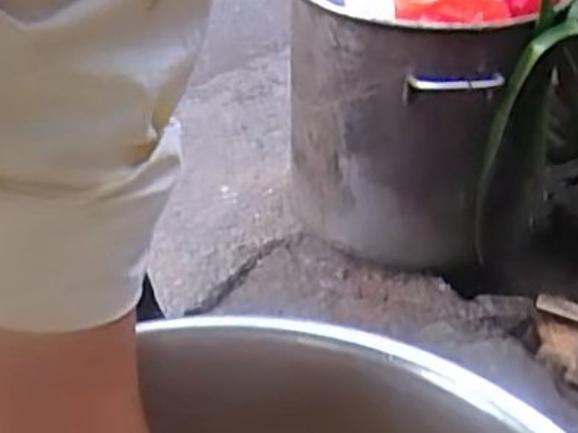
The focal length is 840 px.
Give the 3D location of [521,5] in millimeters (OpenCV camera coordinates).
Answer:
(285, -259, 1031)

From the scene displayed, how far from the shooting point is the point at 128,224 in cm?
32.8

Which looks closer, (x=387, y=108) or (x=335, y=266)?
(x=387, y=108)

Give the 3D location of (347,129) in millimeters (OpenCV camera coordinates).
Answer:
(70, -103, 1003)

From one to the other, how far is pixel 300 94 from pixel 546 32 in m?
0.306

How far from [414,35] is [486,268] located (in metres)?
0.371

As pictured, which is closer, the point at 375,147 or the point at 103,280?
the point at 103,280

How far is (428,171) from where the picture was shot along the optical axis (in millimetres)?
1028

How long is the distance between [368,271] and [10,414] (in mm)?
817

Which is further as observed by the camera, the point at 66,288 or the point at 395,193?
the point at 395,193

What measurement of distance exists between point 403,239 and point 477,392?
0.731 metres

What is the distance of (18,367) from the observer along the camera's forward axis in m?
0.344

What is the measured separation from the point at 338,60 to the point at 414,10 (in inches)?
5.00

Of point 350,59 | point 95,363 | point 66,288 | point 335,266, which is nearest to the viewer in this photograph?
point 66,288

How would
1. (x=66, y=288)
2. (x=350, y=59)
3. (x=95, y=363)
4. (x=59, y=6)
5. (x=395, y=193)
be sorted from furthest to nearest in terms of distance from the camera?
(x=395, y=193) > (x=350, y=59) > (x=95, y=363) > (x=66, y=288) > (x=59, y=6)

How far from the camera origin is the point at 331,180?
106.9cm

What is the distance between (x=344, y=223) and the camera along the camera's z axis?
1100mm

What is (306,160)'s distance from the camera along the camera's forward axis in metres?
1.110

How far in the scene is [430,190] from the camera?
1.043 meters

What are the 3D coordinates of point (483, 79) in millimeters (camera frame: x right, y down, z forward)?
(214, -151, 925)

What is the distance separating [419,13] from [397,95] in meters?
0.113

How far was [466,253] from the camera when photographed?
1.088m

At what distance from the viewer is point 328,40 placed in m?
0.961
